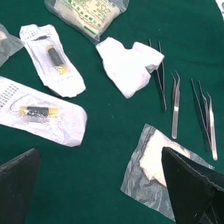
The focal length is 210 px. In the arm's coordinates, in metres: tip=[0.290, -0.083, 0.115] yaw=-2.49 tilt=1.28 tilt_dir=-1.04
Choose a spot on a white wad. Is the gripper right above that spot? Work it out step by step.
White wad: at (127, 64)
Going straight down, the gripper lands at: (70, 171)
Offset right in the picture ≈ 0.070 m
Offset up in the picture ≈ 0.158 m
Picture right, in the arm's axes = (cos(yaw), sin(yaw)) = (cos(-2.49), sin(-2.49)) = (-0.795, -0.606)
Picture up, in the arm's axes = (-sin(yaw), cos(yaw)) = (0.606, -0.795)
Move = offset right * picture right + offset up * picture up = 0.070 * (-0.795, -0.606) + 0.158 * (0.606, -0.795) = (0.040, -0.168) m
New position = tip + move = (0.290, -0.083) + (0.040, -0.168) = (0.330, -0.251) m
Length of the move = sqrt(0.040^2 + (-0.168)^2) = 0.173 m
Lined up (within 0.02 m)? 0.173 >= 0.02, so no
